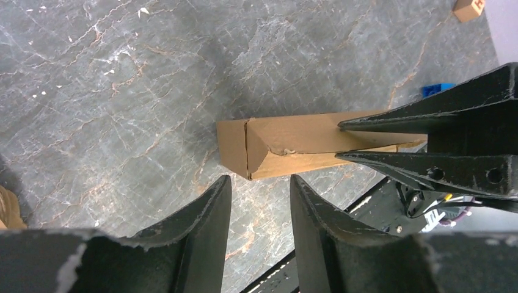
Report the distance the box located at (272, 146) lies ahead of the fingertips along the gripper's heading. Looking down the gripper's axis, the fingertips are behind the box located at (272, 146) by 1.9in.
